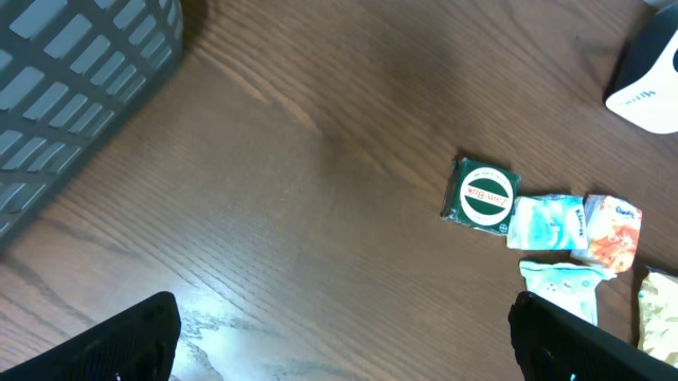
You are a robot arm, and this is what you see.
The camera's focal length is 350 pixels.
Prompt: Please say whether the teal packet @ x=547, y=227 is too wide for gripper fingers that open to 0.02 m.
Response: yep

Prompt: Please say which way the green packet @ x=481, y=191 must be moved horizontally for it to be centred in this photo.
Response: left

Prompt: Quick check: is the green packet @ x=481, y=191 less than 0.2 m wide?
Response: yep

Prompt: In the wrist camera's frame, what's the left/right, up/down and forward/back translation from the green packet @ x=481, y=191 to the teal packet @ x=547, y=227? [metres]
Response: right 0.066 m / down 0.035 m / forward 0.002 m

